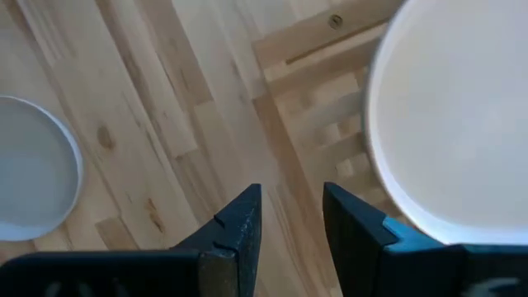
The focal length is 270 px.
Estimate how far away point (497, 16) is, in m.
0.157
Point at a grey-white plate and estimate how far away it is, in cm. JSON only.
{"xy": [29, 168], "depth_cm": 35.4}
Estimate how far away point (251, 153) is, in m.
0.356
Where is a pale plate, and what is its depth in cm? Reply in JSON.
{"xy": [454, 116], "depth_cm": 16.6}
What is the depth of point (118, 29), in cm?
33.4
